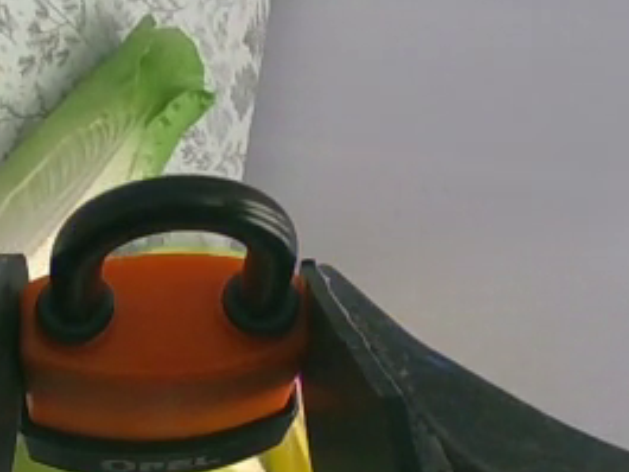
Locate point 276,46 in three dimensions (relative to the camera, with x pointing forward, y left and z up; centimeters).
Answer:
(98.1, 4.1, 20.1)

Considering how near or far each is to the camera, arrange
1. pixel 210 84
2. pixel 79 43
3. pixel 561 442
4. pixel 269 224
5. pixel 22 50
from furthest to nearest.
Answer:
pixel 210 84 → pixel 79 43 → pixel 22 50 → pixel 269 224 → pixel 561 442

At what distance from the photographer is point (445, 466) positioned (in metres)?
0.077

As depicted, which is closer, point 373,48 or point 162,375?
point 162,375

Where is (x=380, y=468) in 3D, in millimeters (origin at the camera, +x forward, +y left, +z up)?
(94, -6, -22)

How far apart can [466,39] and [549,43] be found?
0.252ft

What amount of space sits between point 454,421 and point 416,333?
2.739 feet

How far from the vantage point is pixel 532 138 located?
0.911 m

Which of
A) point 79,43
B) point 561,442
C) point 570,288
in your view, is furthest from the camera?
point 570,288

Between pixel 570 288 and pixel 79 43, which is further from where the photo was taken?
pixel 570 288

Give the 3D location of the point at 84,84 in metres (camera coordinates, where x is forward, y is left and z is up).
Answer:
(0.579, 0.147, 0.097)

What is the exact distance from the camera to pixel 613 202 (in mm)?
888

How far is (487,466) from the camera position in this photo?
7.5 cm

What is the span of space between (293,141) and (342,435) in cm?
86.1

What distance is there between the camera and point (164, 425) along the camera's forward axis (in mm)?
132

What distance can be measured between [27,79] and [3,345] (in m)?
0.462

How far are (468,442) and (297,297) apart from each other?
0.056 m

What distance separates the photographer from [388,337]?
0.368 feet

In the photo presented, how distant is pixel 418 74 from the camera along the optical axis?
37.10 inches

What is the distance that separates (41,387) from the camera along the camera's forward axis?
0.129 metres

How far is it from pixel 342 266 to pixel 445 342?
120mm

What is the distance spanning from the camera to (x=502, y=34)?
930mm

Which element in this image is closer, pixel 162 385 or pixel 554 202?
pixel 162 385
